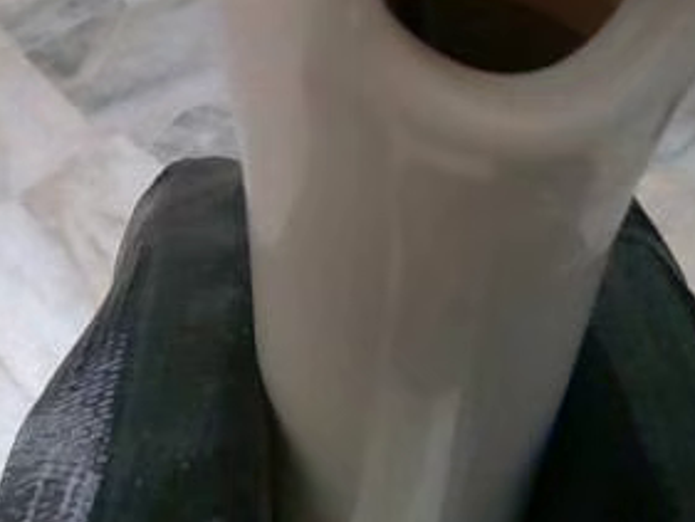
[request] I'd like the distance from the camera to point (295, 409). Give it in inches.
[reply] approx. 2.6in
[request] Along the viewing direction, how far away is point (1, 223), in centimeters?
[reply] approx. 122.4cm
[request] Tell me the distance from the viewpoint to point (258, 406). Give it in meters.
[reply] approx. 0.066m
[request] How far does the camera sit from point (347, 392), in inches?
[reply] approx. 2.5in
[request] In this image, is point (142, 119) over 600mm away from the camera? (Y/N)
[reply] Y
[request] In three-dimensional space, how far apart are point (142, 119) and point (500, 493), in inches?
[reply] approx. 50.8in
